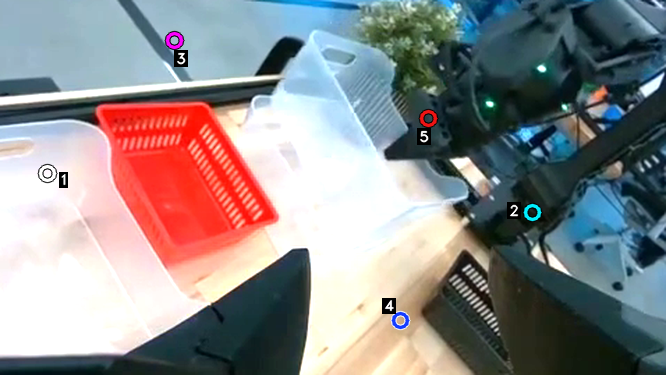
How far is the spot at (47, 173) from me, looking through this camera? Roughly 38.2 cm from the viewpoint.
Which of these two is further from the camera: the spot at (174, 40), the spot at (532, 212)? The spot at (174, 40) sits farther back.
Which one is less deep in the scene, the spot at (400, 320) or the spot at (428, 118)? The spot at (428, 118) is nearer the lens.
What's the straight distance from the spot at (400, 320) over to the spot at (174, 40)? Estimated: 201.5 cm.
